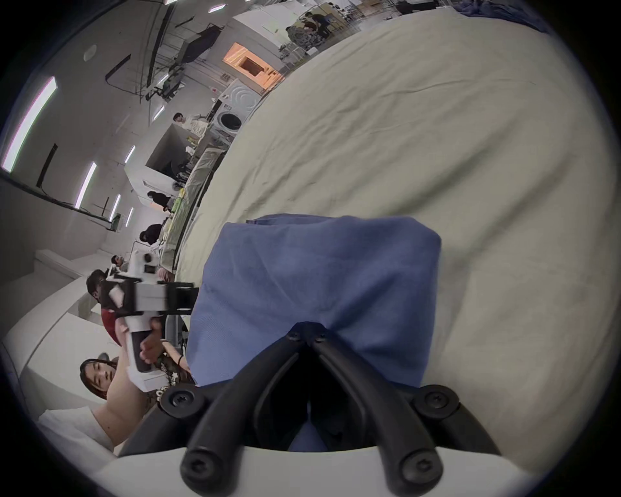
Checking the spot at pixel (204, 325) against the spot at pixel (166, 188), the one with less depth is the spot at pixel (204, 325).
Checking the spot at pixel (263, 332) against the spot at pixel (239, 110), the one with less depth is the spot at pixel (263, 332).
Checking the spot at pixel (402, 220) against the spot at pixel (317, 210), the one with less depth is the spot at pixel (402, 220).
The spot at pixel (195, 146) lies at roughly 260.8 centimeters from the camera.
